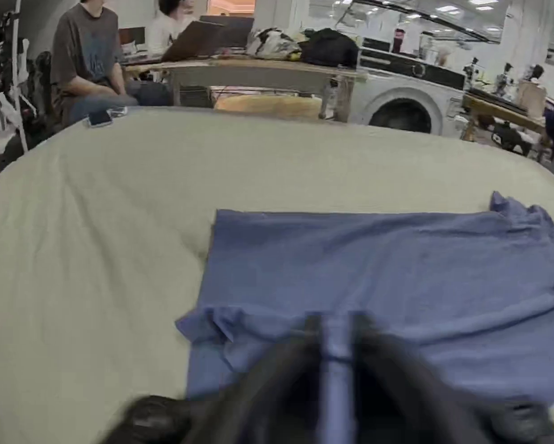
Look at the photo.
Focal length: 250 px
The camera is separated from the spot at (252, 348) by 21 cm.
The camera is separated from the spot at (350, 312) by 23 cm.
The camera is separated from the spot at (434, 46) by 91 cm.
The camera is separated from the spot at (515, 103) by 95 cm.
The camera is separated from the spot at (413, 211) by 39 cm.
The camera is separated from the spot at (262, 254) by 29 cm.
